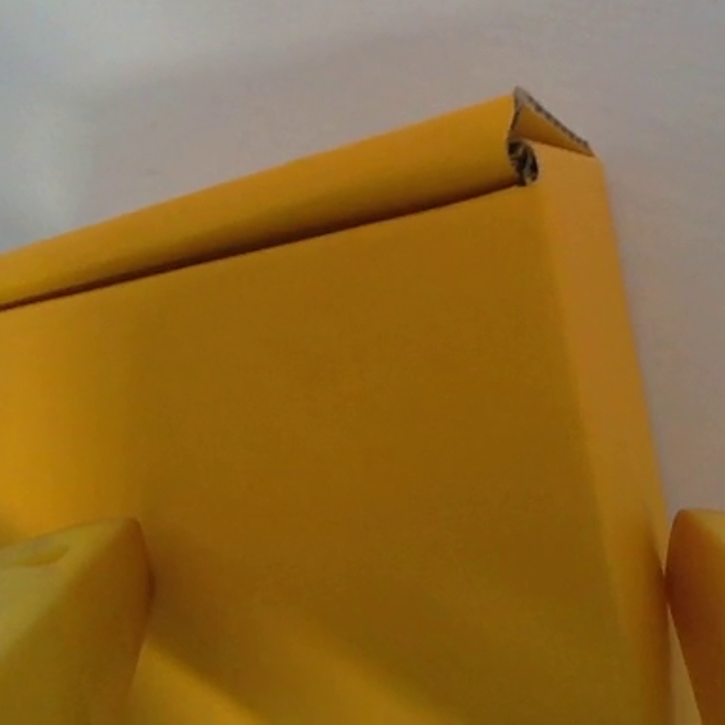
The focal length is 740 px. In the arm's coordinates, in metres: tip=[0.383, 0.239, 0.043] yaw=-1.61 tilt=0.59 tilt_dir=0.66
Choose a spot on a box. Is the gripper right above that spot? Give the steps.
Box: pixel (345, 368)
Going straight down, the gripper lands at: (405, 551)
Gap right in the picture ≈ 0.000 m
Gap up in the picture ≈ 0.025 m
Picture right, in the arm's axes = (cos(yaw), sin(yaw)) = (cos(-1.61), sin(-1.61)) = (-0.039, -0.999)
Picture up, in the arm's axes = (-sin(yaw), cos(yaw)) = (0.999, -0.039)
Move = gap right × picture right + gap up × picture up = 0.000 × (-0.039, -0.999) + 0.025 × (0.999, -0.039) = (0.025, -0.001) m
Goal = tip + move = (0.383, 0.239) + (0.025, -0.001) = (0.408, 0.238) m
Distance to move = √(0.025² + (-0.001)²) = 0.025 m
Lined up (within 0.02 m)? 0.025 ≥ 0.02, so no
